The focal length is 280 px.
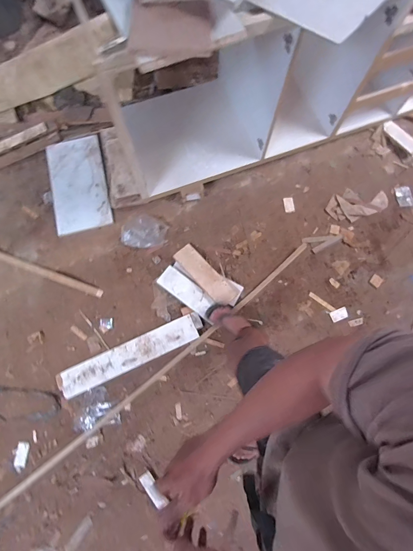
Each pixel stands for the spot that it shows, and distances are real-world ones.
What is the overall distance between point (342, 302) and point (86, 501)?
147.2 cm

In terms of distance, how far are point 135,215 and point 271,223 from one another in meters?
0.721

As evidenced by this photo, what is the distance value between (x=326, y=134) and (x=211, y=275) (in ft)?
3.189

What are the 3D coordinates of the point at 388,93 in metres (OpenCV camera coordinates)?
(0.915, -0.910, 1.429)

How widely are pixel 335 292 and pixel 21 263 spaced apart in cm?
157.6

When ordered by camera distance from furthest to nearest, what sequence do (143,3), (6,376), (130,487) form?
(6,376), (130,487), (143,3)

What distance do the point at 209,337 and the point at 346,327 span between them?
2.169 feet

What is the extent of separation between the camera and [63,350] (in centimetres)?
138.9

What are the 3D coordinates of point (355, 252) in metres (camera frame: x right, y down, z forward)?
(0.768, -0.120, 1.464)

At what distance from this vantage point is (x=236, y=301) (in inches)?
54.97

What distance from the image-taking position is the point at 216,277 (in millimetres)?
1411

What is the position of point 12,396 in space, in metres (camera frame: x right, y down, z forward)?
(-0.914, 0.571, 1.342)

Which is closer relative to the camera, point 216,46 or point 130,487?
point 216,46

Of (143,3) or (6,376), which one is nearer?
(143,3)

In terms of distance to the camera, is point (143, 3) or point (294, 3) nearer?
point (143, 3)

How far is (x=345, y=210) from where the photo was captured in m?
1.522

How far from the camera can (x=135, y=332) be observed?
1405 millimetres

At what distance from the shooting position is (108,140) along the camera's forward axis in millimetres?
1595

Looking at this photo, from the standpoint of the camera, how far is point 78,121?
1647 mm

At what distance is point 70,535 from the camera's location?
120.6cm

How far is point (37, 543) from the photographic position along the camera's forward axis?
47.79 inches

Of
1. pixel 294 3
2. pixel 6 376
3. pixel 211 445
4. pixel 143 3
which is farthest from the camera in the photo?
pixel 6 376

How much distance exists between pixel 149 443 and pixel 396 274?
4.718 ft
